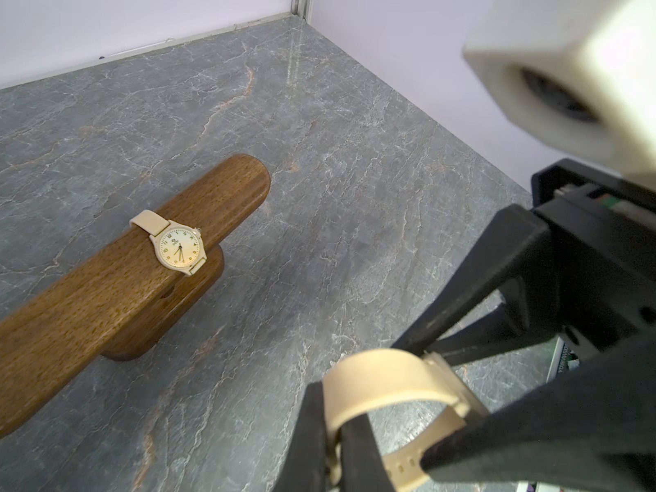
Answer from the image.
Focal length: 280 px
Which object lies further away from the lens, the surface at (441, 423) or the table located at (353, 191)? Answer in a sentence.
Of the surface at (441, 423) and the table located at (353, 191), the one with the larger depth is the table located at (353, 191).
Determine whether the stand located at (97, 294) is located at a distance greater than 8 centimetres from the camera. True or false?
True
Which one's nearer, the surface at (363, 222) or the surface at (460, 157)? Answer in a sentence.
Comparing the surface at (363, 222) and the surface at (460, 157), the smaller distance from the camera belongs to the surface at (363, 222).
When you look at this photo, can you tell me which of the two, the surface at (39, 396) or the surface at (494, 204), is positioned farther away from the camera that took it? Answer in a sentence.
Between the surface at (39, 396) and the surface at (494, 204), the more distant from the lens is the surface at (494, 204).
